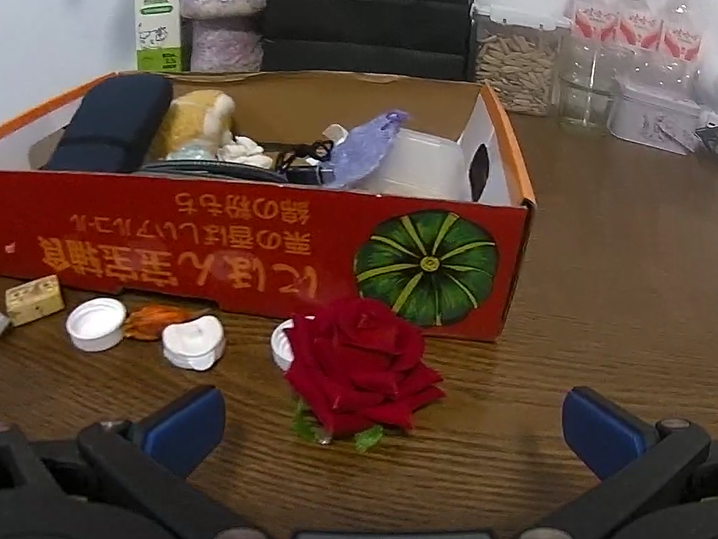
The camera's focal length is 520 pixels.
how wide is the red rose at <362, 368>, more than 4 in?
No.
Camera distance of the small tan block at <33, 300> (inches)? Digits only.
8.5
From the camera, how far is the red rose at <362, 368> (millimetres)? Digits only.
182
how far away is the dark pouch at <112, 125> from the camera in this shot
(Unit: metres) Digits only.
0.285
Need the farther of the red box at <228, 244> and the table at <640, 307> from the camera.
table
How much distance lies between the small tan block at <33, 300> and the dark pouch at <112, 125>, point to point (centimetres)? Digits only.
12.6
